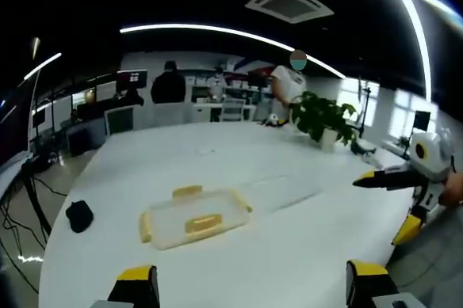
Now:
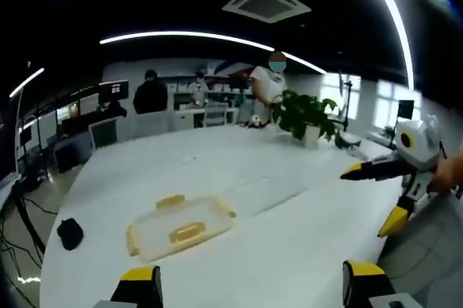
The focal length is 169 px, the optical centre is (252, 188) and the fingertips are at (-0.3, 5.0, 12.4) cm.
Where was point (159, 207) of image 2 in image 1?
[175, 195]
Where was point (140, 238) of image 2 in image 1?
[154, 225]
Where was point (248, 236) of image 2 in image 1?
[264, 232]
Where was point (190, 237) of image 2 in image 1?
[206, 229]
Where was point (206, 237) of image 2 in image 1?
[222, 229]
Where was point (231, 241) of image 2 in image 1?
[247, 236]
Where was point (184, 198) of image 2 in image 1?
[201, 189]
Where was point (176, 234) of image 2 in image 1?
[192, 224]
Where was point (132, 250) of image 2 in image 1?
[145, 237]
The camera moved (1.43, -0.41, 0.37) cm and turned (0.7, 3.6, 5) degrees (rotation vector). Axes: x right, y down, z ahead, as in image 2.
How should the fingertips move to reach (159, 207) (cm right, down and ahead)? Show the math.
Same point in image 1: (175, 195)
Lens distortion: too large to triangulate
Depth: about 28.3 cm
Right of the camera: about -17.4 cm
Down from the camera: about 3.5 cm
Offset = (right, down, depth) - fingertips = (-17.4, 3.5, 28.3) - (-0.3, 5.0, 12.4) = (-17.1, -1.5, 15.9) cm
Between the fingers? no
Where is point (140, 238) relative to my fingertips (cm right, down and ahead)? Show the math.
Same point in image 1: (154, 225)
Lens distortion: too large to triangulate
Depth: about 23.2 cm
Right of the camera: about -19.0 cm
Down from the camera: about 8.6 cm
Offset = (right, down, depth) - fingertips = (-19.0, 8.6, 23.2) - (-0.3, 5.0, 12.4) = (-18.7, 3.6, 10.8) cm
Between the fingers? no
